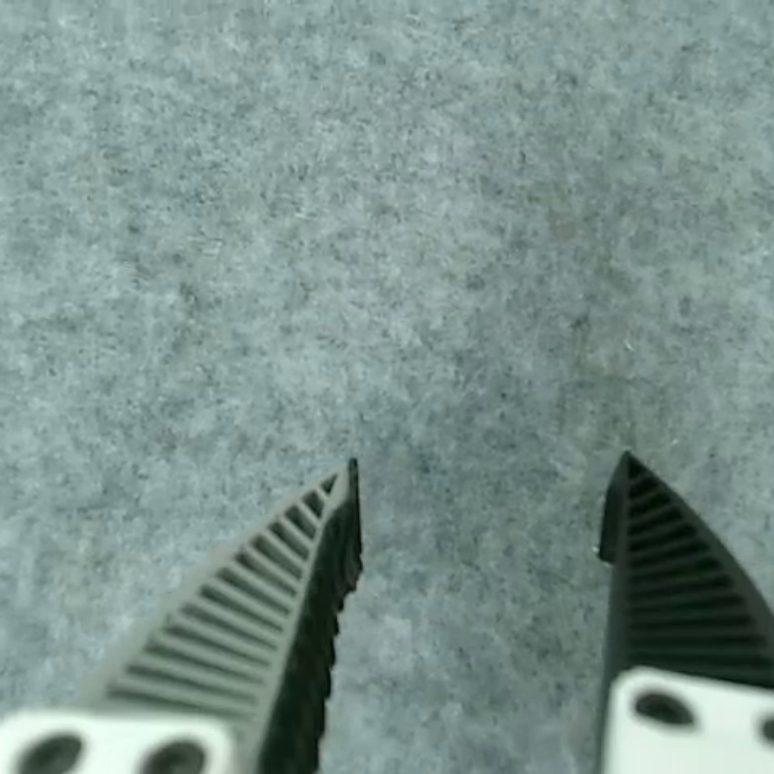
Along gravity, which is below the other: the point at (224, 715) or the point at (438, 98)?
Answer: point at (438, 98)
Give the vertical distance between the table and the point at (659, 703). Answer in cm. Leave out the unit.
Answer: 8.2
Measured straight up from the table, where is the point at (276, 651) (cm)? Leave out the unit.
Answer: 6.6
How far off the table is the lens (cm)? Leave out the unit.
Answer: 15.6
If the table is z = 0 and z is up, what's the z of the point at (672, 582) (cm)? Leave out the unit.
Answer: 6.3
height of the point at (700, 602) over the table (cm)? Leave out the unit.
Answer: 6.8
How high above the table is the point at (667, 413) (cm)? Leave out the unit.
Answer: 0.0
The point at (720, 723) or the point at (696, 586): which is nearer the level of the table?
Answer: point at (696, 586)
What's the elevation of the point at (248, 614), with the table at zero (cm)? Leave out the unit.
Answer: 5.6
